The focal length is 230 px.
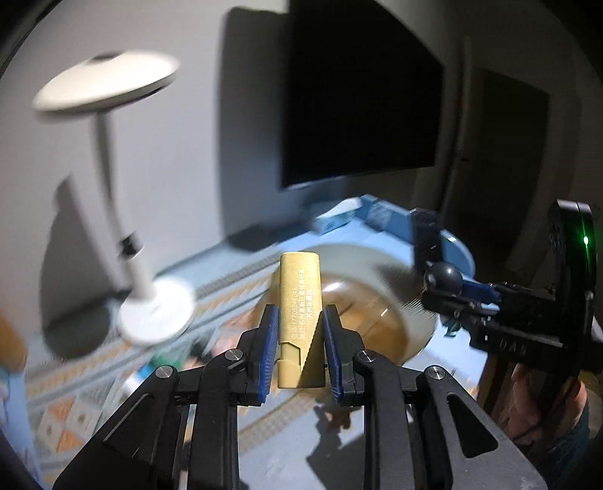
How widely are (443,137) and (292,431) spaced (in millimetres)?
1761

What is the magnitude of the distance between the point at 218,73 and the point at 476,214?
210.6cm

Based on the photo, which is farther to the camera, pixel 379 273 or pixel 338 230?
pixel 338 230

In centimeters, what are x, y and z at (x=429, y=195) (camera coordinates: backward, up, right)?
(-143.9, 40.5, 93.6)

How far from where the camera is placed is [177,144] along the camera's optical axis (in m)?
0.349

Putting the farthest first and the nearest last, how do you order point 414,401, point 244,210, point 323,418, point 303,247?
point 303,247 > point 244,210 > point 323,418 > point 414,401

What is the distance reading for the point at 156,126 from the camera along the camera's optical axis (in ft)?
0.995

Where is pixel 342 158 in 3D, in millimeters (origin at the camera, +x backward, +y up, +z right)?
(-505, 218, 100)

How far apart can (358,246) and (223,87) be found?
41.6 centimetres

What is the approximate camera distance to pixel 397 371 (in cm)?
6.7

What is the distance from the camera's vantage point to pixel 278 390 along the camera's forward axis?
275 millimetres

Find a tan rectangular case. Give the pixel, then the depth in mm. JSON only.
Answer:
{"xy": [300, 317], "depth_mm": 117}

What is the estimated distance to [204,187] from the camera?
43.0 cm

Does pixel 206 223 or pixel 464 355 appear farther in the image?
pixel 206 223

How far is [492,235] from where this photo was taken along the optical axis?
4.887 feet

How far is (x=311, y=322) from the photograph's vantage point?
0.116 metres

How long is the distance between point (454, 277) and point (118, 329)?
19.90 inches

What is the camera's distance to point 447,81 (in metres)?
0.966
